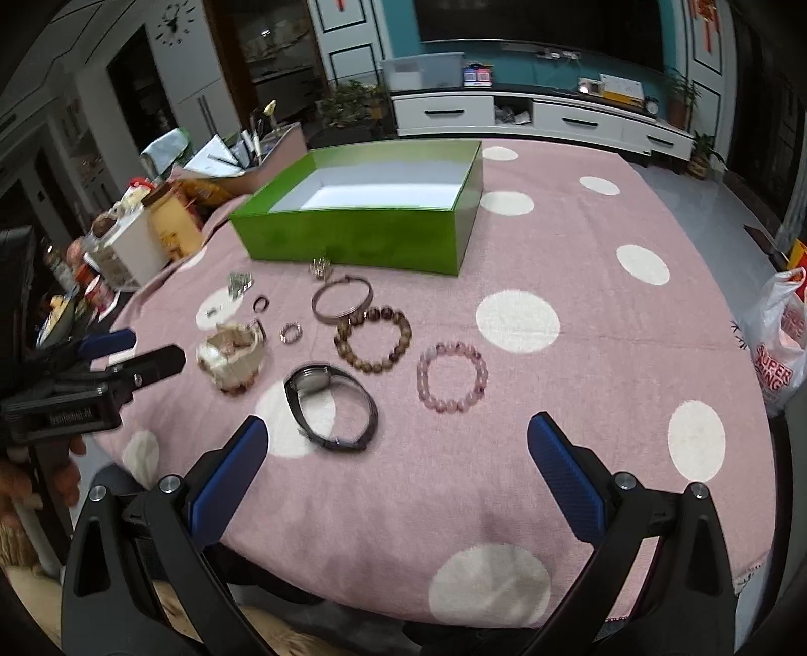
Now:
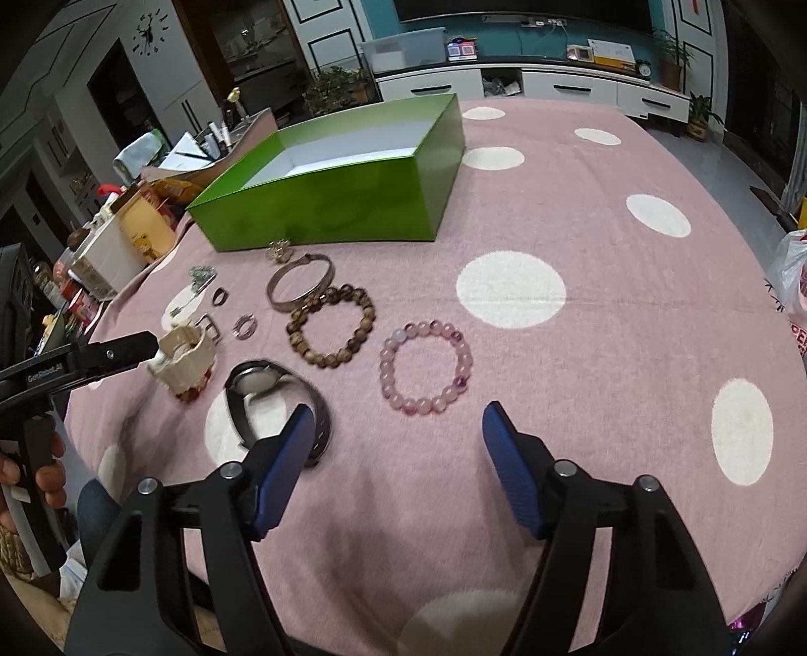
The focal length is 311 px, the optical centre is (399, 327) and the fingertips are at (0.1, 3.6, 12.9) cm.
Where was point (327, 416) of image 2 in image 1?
[374, 411]
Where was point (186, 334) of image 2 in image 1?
[234, 336]
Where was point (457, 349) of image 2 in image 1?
[476, 365]
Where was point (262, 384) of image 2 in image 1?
[315, 384]
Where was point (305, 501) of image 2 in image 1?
[357, 475]
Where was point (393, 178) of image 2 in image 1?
[430, 224]
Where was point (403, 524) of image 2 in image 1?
[435, 493]
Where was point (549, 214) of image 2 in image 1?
[551, 260]
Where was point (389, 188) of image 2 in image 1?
[426, 231]
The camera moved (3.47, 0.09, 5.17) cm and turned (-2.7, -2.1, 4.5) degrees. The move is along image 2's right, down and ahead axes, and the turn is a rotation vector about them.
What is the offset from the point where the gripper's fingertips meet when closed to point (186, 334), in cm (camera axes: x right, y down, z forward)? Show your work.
In image 1: (234, 336)
Lens distortion: too large to triangulate
Estimated depth ≈ 22.4 cm
Right of the camera ≈ -18.4 cm
Down from the camera ≈ 0.6 cm
From the fingertips = (right, down, depth) − fingertips = (-18.4, 0.6, 22.4) − (0.1, 3.6, 12.9) = (-18.5, -3.0, 9.5) cm
Would the fingertips close on that exact spot? no
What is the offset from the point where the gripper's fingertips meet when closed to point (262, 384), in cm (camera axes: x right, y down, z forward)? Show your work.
In image 1: (315, 384)
Lens distortion: too large to triangulate
Estimated depth ≈ 18.0 cm
Right of the camera ≈ -8.6 cm
Down from the camera ≈ 3.5 cm
From the fingertips = (right, down, depth) − fingertips = (-8.6, 3.5, 18.0) − (0.1, 3.6, 12.9) = (-8.7, -0.1, 5.1) cm
Would the fingertips close on that exact spot? no
